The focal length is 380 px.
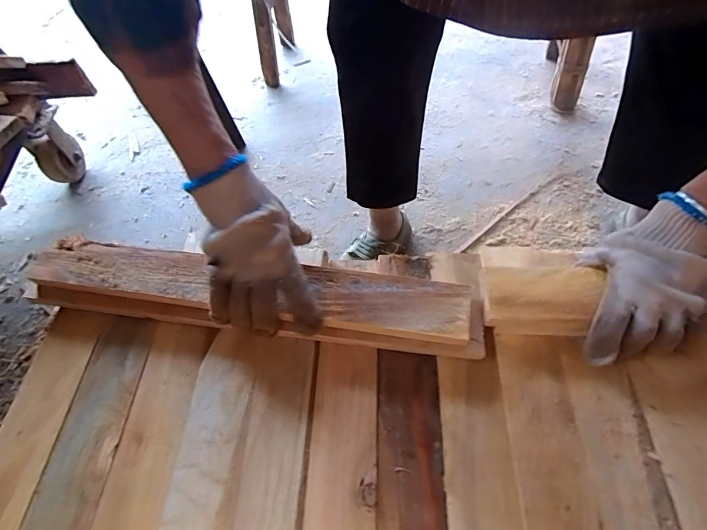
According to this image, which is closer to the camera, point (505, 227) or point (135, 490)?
point (135, 490)

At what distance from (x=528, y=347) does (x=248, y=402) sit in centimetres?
29.5

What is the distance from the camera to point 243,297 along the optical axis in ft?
1.197

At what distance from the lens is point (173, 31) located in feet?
0.952

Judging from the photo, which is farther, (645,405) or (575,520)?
(645,405)

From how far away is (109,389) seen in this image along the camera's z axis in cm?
39.9

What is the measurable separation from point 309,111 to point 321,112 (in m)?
0.038

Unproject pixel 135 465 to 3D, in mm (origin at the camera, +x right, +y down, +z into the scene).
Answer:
(-207, 191, 361)

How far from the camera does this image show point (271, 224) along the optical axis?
358mm

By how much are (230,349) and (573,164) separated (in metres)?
0.849

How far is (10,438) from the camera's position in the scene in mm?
375

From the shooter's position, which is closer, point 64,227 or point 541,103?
point 64,227

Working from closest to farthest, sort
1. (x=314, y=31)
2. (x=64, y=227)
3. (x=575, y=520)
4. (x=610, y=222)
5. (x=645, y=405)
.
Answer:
(x=575, y=520)
(x=645, y=405)
(x=610, y=222)
(x=64, y=227)
(x=314, y=31)

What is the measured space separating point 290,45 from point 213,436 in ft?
3.836

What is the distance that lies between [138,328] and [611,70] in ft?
4.303

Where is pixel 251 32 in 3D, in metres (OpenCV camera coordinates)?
(-0.293, -0.669, 1.094)

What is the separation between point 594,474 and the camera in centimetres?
33.4

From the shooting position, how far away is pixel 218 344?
41.6 centimetres

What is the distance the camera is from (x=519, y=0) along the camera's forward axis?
15.88 inches

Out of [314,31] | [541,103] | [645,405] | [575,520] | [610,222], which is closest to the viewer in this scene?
[575,520]

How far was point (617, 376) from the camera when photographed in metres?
0.375

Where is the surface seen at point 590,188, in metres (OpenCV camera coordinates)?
(0.520, -0.168, 0.833)

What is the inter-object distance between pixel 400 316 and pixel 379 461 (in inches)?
5.37
